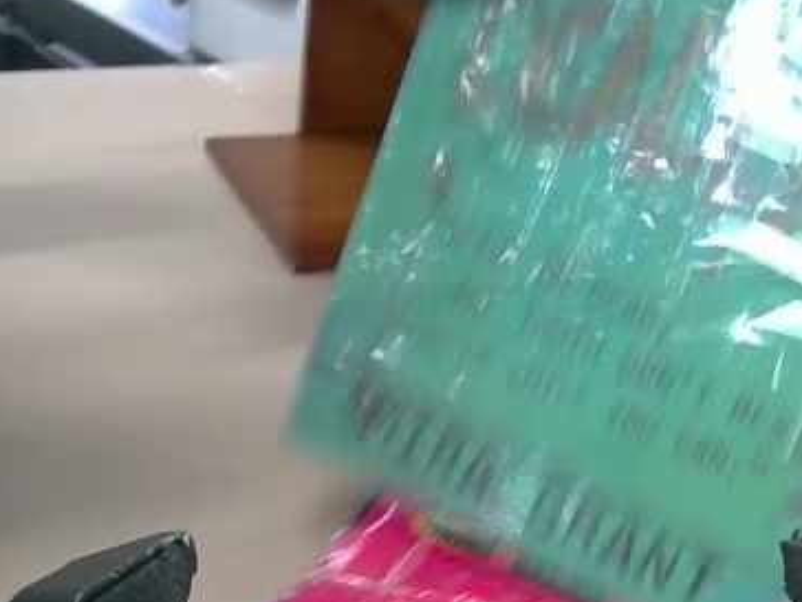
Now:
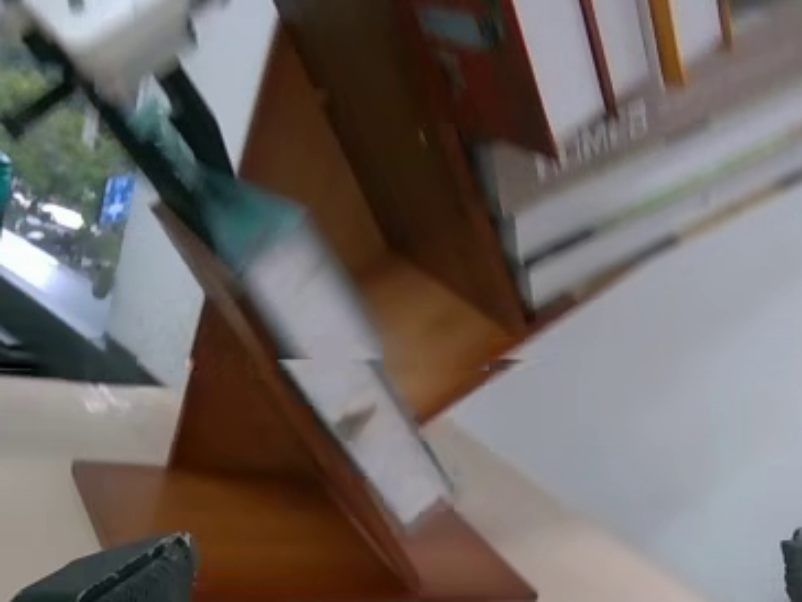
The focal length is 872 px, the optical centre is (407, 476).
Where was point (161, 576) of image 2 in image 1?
on the gripper
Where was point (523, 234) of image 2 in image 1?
out of view
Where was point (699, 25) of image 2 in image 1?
out of view
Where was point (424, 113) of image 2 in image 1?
out of view
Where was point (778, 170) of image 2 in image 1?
out of view
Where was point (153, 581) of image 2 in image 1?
on the gripper
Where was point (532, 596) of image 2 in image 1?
hidden
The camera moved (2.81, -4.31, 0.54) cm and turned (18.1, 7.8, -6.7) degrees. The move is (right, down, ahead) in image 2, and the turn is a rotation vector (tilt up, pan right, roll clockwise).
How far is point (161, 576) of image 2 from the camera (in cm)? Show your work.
In image 1: it moves with the camera, so can't triangulate
Depth by eye: about 9.3 cm
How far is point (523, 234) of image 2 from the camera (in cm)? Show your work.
In image 1: out of view, so can't triangulate
Depth by eye: about 44.3 cm
